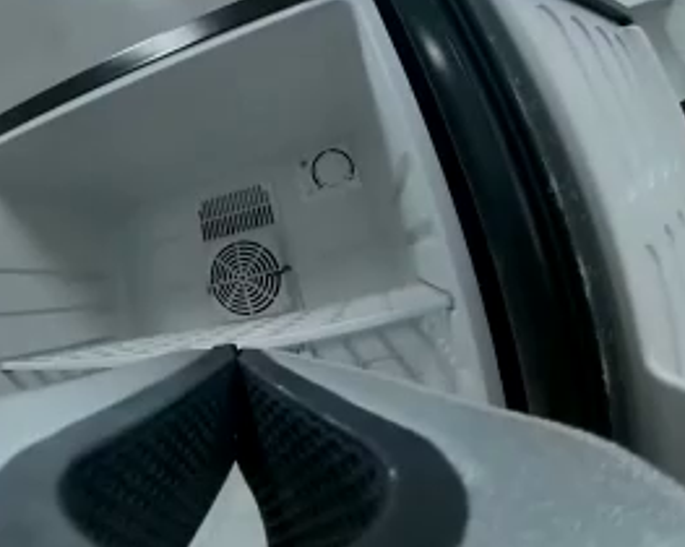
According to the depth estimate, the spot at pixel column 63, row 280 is 35.1 cm from the camera.
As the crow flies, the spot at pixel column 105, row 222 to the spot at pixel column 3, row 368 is 21.5 cm.
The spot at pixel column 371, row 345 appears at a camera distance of 26.7 cm.
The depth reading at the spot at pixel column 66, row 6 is 175.5 cm.
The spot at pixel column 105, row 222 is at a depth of 41.9 cm.
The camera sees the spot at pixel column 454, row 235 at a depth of 20.6 cm.
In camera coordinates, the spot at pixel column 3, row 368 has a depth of 26.5 cm.
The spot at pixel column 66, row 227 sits 35.9 cm from the camera.
